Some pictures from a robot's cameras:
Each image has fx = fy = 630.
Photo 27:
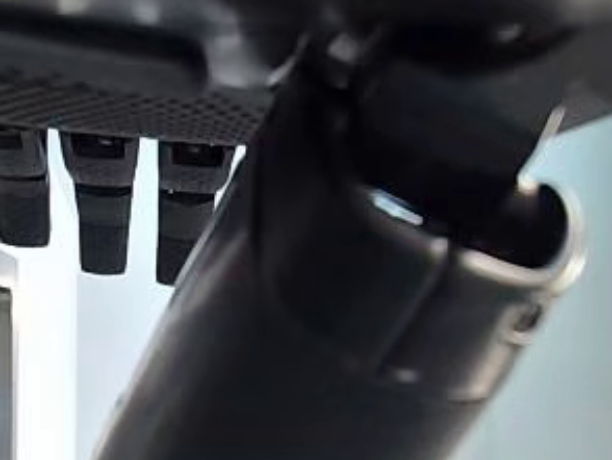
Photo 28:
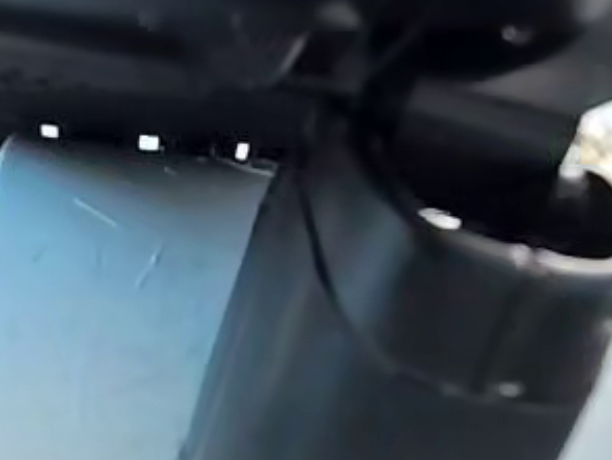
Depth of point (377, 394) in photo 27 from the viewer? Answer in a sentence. In camera coordinates, point (377, 394) in photo 27 has a depth of 6.0 centimetres.
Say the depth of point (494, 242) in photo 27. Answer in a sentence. The camera is separated from point (494, 242) in photo 27 by 6.5 centimetres.
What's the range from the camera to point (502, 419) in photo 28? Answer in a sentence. Along the camera's viewing axis, point (502, 419) in photo 28 is 6.4 centimetres out.
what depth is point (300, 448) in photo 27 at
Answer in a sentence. The camera's distance to point (300, 448) in photo 27 comes out to 6.1 centimetres.
